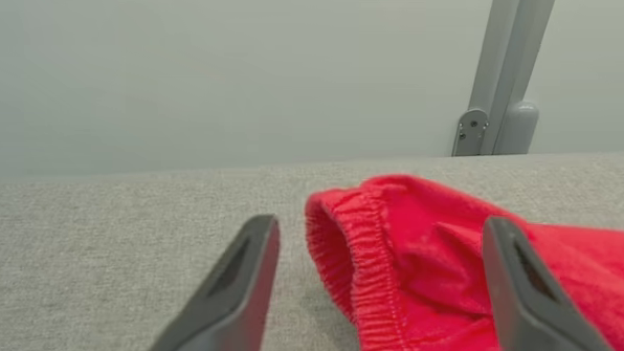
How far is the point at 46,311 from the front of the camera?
21.0 centimetres

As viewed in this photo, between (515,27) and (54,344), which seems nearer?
(54,344)

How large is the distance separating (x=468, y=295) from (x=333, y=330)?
6.0 cm

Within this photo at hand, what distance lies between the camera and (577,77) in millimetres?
585

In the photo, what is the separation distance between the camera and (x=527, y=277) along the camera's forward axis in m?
0.08

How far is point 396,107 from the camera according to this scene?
1.920 feet

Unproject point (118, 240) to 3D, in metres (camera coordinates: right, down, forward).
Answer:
(-0.089, 0.030, 0.245)

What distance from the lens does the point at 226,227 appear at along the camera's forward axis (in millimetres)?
253

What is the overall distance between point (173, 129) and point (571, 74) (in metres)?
0.46

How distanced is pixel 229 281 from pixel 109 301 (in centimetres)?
14.4

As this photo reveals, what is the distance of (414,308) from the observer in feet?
0.55

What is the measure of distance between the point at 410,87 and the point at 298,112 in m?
0.13

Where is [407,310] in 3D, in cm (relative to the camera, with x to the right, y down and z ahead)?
(3.2, 4.5, 16.7)

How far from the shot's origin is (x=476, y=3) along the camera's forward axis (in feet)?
1.71

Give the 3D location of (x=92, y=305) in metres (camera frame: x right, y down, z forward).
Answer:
(-0.088, 0.053, 0.212)

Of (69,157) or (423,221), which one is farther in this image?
(69,157)

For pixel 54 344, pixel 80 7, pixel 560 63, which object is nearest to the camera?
pixel 54 344

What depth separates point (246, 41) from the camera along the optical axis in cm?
53.1

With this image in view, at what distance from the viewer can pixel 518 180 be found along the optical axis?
11.80 inches

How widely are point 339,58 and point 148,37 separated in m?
0.19

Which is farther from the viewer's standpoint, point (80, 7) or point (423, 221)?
point (80, 7)

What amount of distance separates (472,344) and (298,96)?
0.44 m

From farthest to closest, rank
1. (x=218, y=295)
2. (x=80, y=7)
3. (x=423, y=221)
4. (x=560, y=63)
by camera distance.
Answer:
(x=560, y=63)
(x=80, y=7)
(x=423, y=221)
(x=218, y=295)
